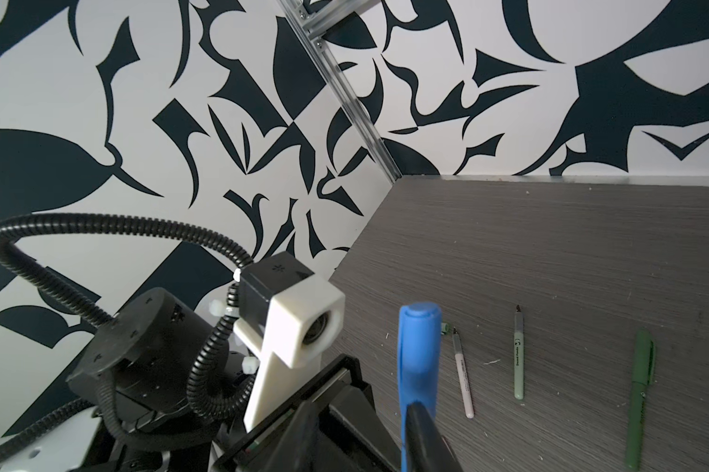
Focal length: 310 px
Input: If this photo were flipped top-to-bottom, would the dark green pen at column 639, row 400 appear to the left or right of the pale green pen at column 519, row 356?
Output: right
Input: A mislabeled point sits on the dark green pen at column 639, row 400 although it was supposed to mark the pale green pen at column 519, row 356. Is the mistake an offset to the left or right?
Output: right
